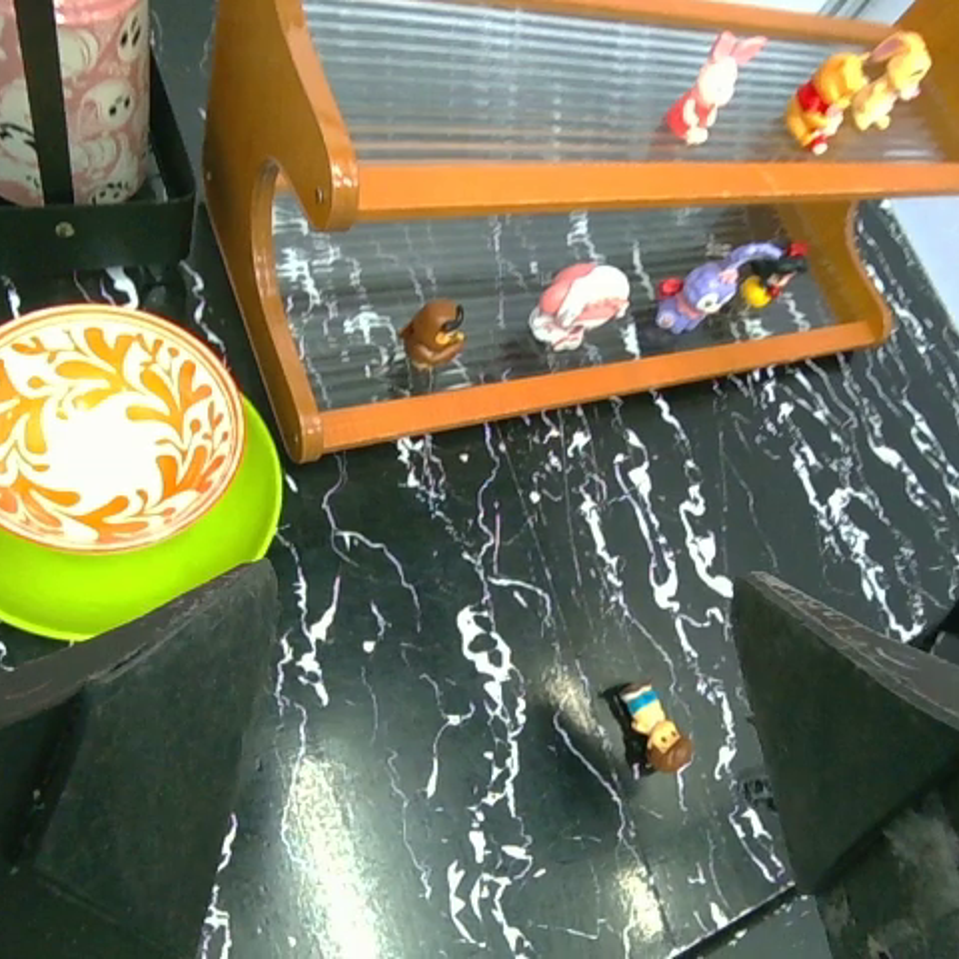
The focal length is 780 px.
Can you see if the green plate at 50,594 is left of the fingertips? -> yes
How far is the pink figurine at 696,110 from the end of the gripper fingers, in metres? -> about 0.340 m
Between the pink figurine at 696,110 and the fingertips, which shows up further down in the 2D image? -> the fingertips
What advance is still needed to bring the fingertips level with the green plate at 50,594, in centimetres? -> about 10.0 cm
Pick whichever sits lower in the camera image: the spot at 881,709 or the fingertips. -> the spot at 881,709
